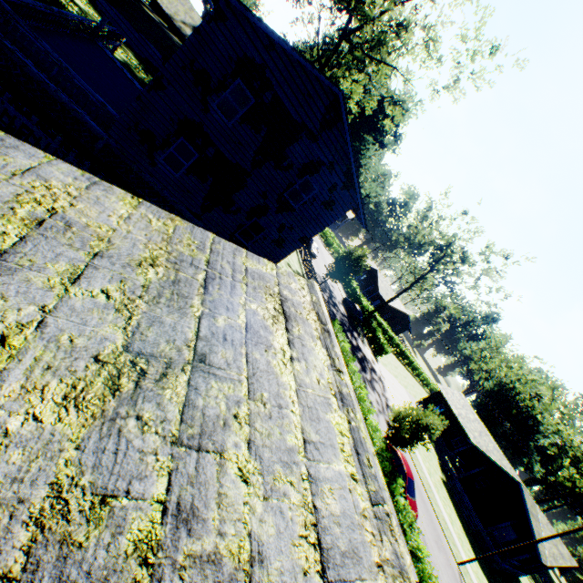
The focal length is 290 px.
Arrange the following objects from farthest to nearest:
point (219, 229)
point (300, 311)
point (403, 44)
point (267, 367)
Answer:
point (403, 44)
point (219, 229)
point (300, 311)
point (267, 367)

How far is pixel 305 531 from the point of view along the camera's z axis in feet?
4.41

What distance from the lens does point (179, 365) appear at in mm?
1616

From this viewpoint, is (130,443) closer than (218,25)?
Yes

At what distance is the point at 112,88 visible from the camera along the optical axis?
16.4m

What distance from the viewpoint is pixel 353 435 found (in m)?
1.97

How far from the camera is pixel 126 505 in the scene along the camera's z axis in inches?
41.8

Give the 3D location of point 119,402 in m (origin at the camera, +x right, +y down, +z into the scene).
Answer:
(-0.77, 0.50, 1.30)

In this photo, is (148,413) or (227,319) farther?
(227,319)

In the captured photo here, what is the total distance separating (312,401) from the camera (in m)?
2.00

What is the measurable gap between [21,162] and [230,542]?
2762 millimetres

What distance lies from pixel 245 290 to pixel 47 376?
151 cm

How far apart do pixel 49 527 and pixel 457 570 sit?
30531 millimetres

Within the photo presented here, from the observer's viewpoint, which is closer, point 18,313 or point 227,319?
point 18,313

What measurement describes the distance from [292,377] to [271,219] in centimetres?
1476

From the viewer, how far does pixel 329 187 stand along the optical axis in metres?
15.4

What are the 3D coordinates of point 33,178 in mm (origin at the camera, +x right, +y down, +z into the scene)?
(-1832, -805, 2068)

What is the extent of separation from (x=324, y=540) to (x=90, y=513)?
1.00m

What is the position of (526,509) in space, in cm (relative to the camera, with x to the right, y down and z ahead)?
(2331, 2168, 2897)

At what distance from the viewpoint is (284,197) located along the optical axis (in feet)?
50.5

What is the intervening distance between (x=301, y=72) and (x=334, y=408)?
566 inches

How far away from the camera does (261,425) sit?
1.63 m

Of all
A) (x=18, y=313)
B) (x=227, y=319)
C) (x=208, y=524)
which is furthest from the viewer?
(x=227, y=319)
